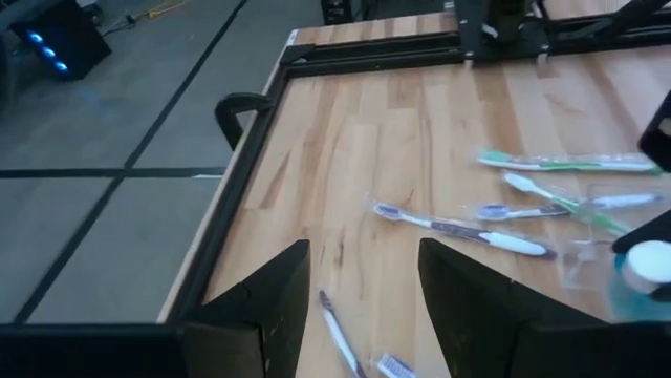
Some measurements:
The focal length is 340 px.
does the camera sit more than 0.5 metres from the surface at 607,218 no
Along the viewing direction, how far away is the surface at 449,243? Roughly is fine. Answer in a sentence. It's roughly 0.4 metres from the lens.
Report the depth value at the surface at 95,227. Roughly is fine. Tell me briefly. 1.7 metres.
Please determine whether the surface at 342,57 is closer to the camera than the surface at 153,43. yes
How far would I have to move to get from the surface at 153,43 to the surface at 68,95 in a straight line? Roughly is fine. Tell me briefly. Somewhere around 0.8 metres.
Between the surface at 125,225 and the surface at 68,95, which is nearer the lens? Answer in a sentence. The surface at 125,225 is the nearer one.
I want to know how far the surface at 342,57 is from the surface at 95,227. Roughly is fine. Tell me briefly. About 1.7 metres apart.
